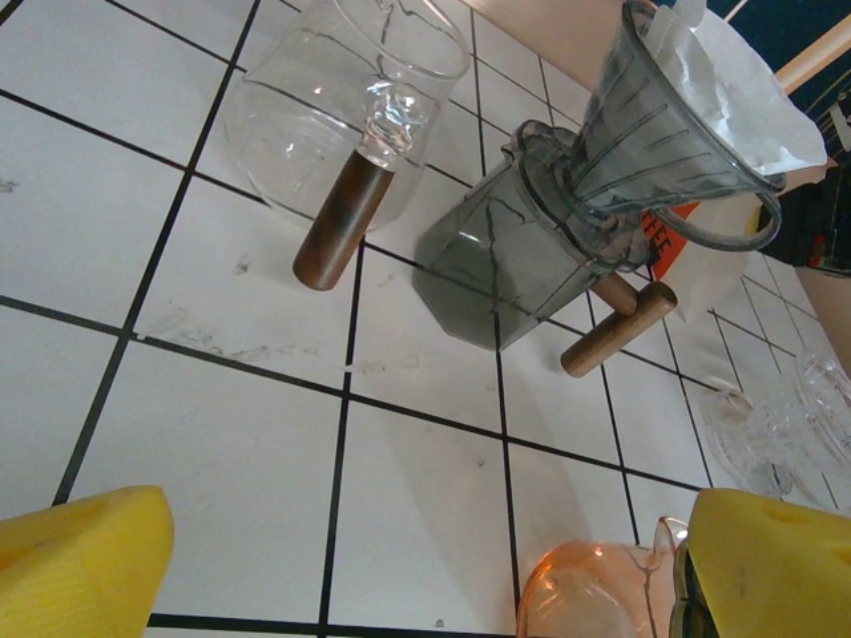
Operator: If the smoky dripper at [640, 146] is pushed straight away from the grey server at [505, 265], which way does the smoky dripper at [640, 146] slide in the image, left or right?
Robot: right
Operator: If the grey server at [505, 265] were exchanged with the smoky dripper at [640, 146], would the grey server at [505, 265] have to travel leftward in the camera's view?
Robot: no
